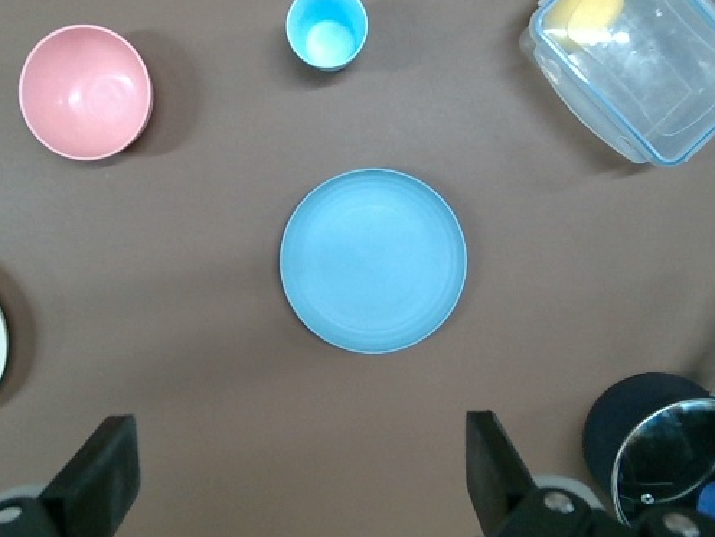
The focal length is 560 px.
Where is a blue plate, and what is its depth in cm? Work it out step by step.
Position in the image: (374, 243)
Edge pixels: (280, 261), (466, 261)
Size in the image = 466 - 280 = 186 px
Real size ≈ 20.0 cm
Depth = focal length * real size / size in the image = 560 * 20.0 / 186 = 60.2 cm
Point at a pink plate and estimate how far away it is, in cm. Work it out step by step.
Position in the image: (85, 84)
Edge pixels: (85, 25), (85, 159)
Size in the image = 159 - 25 = 134 px
Real size ≈ 13.4 cm
Depth = focal length * real size / size in the image = 560 * 13.4 / 134 = 56.0 cm
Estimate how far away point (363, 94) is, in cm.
59.5
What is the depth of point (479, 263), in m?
0.611
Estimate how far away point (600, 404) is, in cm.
60.6
